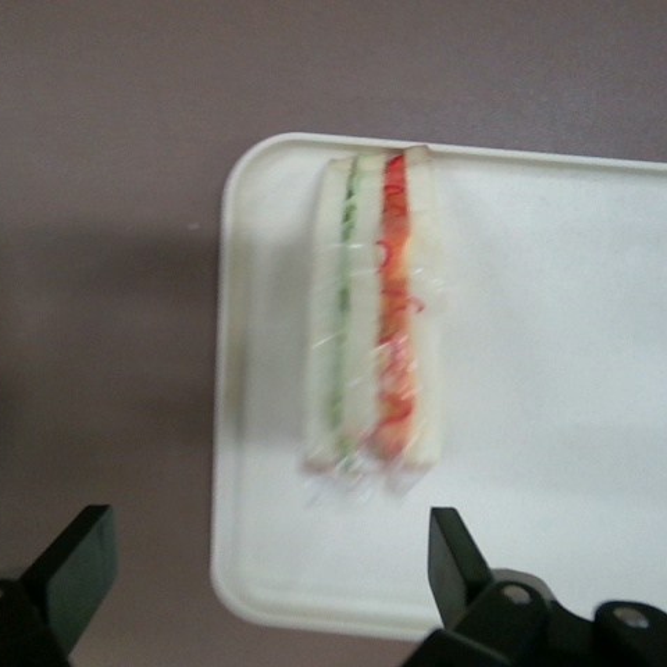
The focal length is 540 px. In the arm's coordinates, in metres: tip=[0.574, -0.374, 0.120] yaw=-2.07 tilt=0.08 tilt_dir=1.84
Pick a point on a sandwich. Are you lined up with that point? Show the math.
Sandwich: pixel (371, 313)
Spot straight below the gripper: (304, 393)
Error right in the image ≈ 0.032 m
Error up in the image ≈ 0.048 m
Image right, in the arm's axes = (cos(yaw), sin(yaw)) = (cos(-2.07), sin(-2.07)) = (-0.479, -0.878)
Image up, in the arm's axes = (-sin(yaw), cos(yaw)) = (0.878, -0.479)
Move = error right × image right + error up × image up = 0.032 × (-0.479, -0.878) + 0.048 × (0.878, -0.479) = (0.027, -0.051) m
New position = tip + move = (0.574, -0.374) + (0.027, -0.051) = (0.601, -0.425) m
Distance to move = √(0.027² + (-0.051)²) = 0.058 m
Lined up (within 0.02 m)? 0.058 ≥ 0.02, so no
